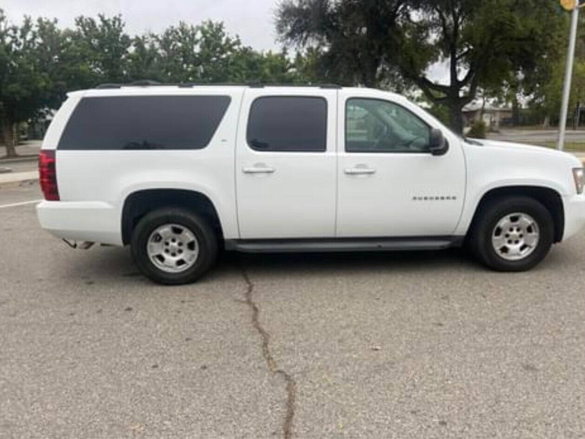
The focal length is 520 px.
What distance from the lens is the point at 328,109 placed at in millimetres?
4956

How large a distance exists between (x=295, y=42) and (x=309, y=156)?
57.3 feet

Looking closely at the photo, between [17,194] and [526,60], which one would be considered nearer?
[17,194]

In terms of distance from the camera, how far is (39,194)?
12.3m

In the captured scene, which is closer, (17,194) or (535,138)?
(17,194)

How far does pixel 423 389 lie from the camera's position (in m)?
3.10

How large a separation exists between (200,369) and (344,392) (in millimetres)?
952

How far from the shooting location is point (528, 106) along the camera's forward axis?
6768cm

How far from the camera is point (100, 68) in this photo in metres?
29.2

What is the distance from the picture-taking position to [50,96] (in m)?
27.4

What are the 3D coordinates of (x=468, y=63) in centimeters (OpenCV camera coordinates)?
(720, -640, 2145)

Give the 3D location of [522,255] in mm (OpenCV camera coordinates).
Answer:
(2316, 362, 5268)

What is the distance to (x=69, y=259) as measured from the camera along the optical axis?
607 centimetres

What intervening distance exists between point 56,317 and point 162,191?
1412 millimetres

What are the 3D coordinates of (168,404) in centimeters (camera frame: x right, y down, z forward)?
(-70, 105, 299)

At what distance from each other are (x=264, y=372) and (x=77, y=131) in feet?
9.47

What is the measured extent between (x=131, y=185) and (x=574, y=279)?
428cm

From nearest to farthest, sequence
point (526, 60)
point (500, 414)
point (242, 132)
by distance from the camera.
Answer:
point (500, 414) < point (242, 132) < point (526, 60)

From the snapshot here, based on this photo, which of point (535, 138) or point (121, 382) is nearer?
point (121, 382)

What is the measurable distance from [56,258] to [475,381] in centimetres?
488

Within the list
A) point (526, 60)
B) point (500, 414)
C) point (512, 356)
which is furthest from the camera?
point (526, 60)

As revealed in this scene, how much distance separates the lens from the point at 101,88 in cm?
496

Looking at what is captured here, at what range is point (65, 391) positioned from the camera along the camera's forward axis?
314cm
